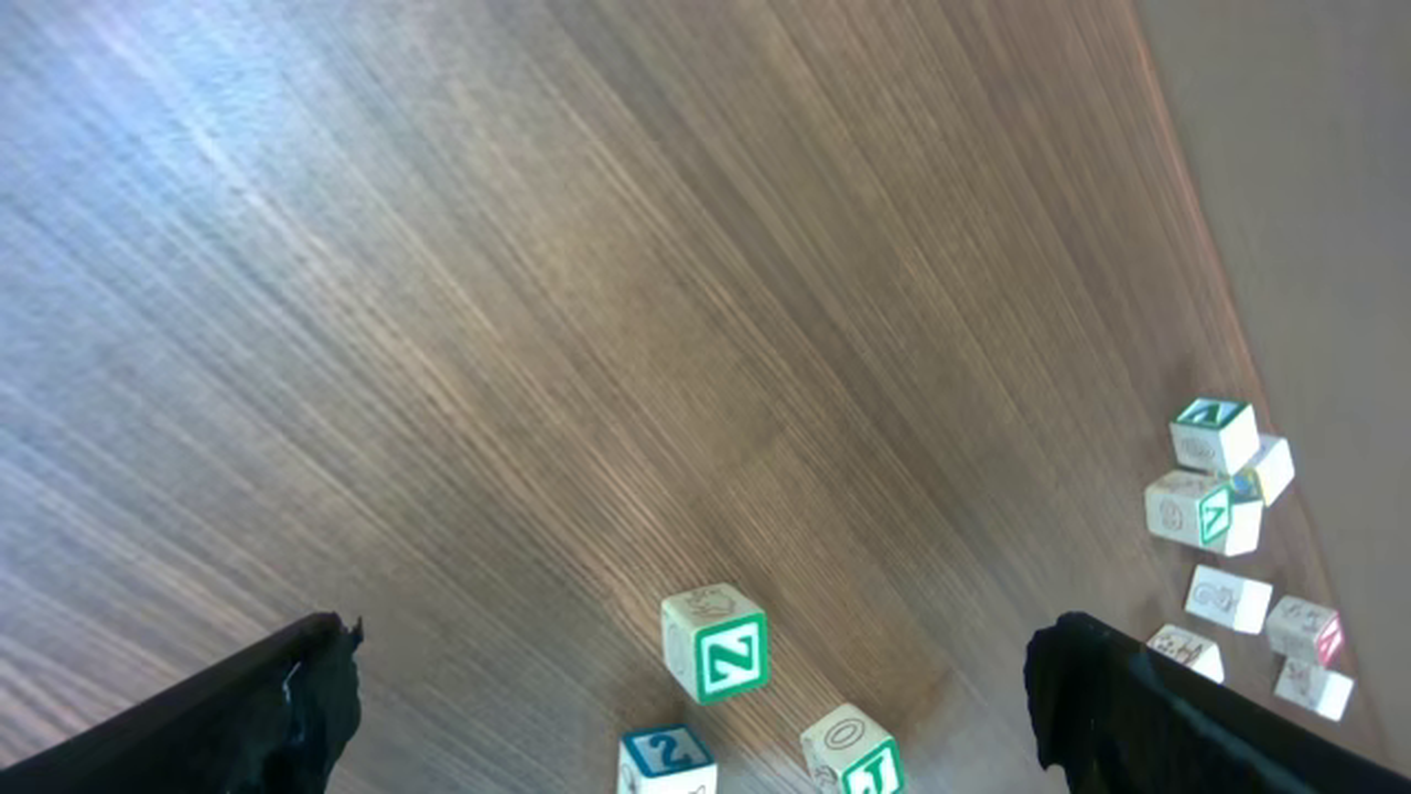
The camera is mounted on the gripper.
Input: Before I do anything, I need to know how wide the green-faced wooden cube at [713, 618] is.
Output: Best guess: 0.040 meters.
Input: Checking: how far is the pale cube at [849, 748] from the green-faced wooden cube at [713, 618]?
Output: Somewhere around 0.100 meters.
